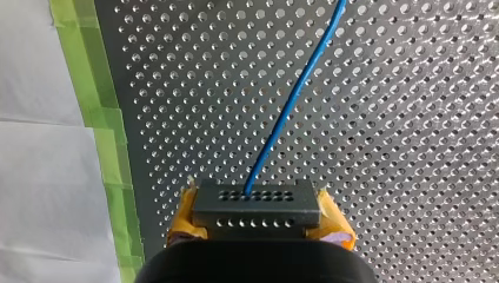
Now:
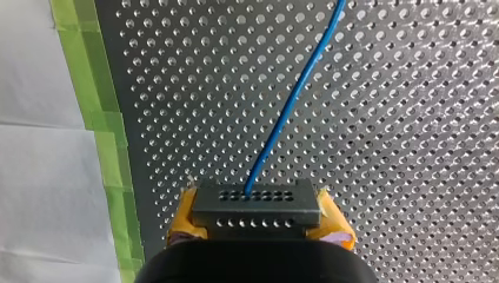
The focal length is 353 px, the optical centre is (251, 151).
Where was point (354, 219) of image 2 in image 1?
[355, 216]
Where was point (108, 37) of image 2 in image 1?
[107, 33]
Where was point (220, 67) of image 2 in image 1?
[220, 63]
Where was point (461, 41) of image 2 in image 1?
[463, 37]
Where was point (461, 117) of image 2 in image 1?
[462, 113]
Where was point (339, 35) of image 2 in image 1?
[339, 31]
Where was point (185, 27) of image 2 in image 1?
[184, 23]
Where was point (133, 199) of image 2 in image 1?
[133, 197]
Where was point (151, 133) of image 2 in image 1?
[150, 130]
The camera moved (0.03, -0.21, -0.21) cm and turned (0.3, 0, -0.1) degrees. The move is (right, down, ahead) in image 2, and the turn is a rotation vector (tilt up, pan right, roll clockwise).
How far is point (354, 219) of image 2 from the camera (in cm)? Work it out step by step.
Same point in image 1: (355, 216)
Lens distortion: small
Corrected for the turn = (355, 216) rotated by (-0.3, 0, 0.1) degrees = (355, 218)
Disparity in x = 355 - 354 = 1 px, too small to triangulate
Depth by eye ~ 46.2 cm
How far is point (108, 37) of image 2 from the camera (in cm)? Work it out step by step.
Same point in image 1: (107, 33)
Lens distortion: small
Corrected for the turn = (107, 33) rotated by (-0.3, 0, 0.1) degrees = (107, 35)
Disparity in y = 35 - 37 = -2 px, too small to triangulate
Depth by eye ~ 38.8 cm
